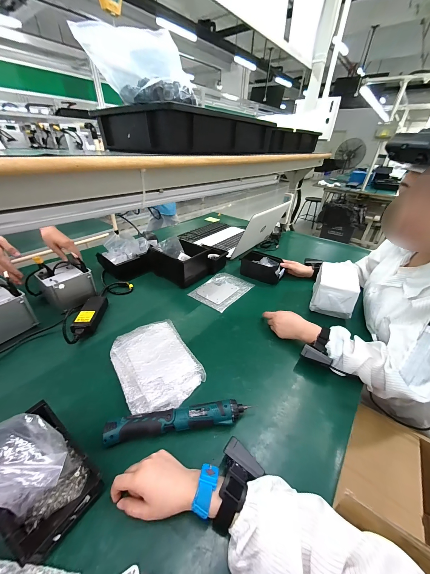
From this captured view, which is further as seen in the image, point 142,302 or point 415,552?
point 142,302

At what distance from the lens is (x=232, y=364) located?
1.825 feet

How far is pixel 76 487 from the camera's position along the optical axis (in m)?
0.32

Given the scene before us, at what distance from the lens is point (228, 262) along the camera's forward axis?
1.00 metres

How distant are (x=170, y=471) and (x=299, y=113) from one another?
1.46 meters

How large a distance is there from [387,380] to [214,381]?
374 mm

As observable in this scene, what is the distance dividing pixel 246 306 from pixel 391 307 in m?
0.39

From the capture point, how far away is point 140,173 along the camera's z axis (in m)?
0.39

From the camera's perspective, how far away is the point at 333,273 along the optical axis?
2.247ft

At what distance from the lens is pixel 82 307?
2.123 ft

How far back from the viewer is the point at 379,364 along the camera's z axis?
48.1 centimetres

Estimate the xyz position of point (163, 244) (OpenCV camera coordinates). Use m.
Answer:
(-0.202, -0.167, 0.852)

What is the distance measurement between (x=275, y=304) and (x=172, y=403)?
1.562 feet

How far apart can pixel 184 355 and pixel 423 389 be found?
1.667 feet

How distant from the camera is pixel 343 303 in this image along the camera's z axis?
25.26 inches

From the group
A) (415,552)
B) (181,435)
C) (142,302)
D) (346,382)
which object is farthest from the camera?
(142,302)

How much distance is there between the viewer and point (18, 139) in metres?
1.24

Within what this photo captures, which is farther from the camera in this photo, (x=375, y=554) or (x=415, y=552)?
(x=415, y=552)

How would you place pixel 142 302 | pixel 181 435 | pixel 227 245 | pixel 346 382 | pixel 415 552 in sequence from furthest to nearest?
pixel 227 245 → pixel 142 302 → pixel 346 382 → pixel 181 435 → pixel 415 552

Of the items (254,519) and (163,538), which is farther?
(163,538)

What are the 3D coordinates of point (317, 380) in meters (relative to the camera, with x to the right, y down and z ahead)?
(0.243, 0.220, 0.510)

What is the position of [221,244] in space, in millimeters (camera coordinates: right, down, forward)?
(37, -224, 1142)

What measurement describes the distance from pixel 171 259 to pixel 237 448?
61.4cm
